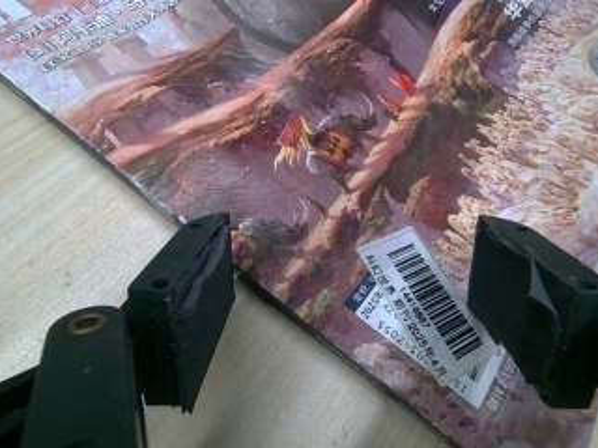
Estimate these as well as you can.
The object referred to as the white barcode label located at [449, 336] is roughly 41 mm long.
The distance separating the white barcode label located at [449, 336] and the magazine located at [359, 122] is roughly 76 mm.
The magazine is at a depth of 141 mm.
